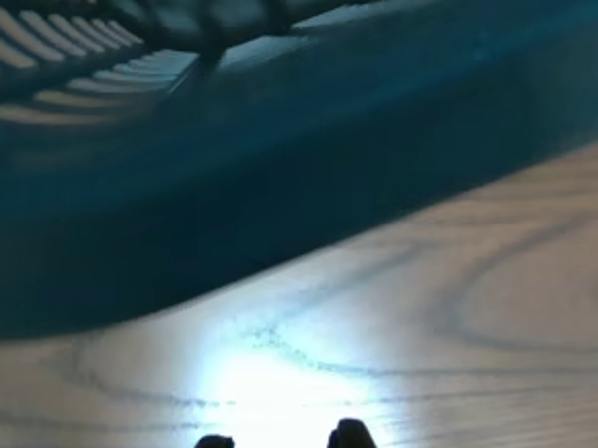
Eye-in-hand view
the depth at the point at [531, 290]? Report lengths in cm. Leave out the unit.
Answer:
37.9
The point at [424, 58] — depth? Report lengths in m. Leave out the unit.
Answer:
0.074
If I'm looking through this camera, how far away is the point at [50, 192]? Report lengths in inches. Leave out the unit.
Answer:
2.8
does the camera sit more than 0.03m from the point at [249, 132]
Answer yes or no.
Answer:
Yes.
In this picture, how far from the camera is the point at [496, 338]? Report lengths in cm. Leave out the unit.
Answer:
38.3
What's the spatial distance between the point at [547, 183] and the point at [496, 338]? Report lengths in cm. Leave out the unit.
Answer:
8.9
